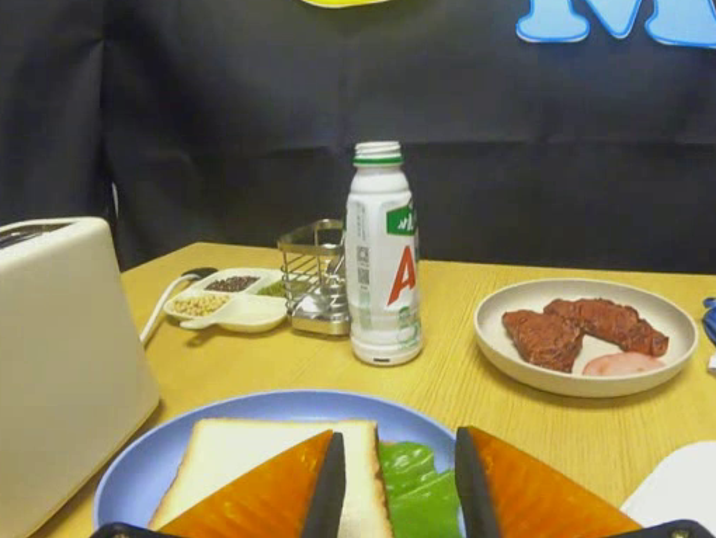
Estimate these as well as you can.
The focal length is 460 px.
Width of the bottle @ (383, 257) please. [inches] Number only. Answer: 2.3
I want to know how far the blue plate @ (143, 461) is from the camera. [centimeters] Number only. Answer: 22.2
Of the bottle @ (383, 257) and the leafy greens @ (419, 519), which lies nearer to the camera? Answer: leafy greens
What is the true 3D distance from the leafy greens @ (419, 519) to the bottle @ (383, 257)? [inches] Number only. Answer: 9.1
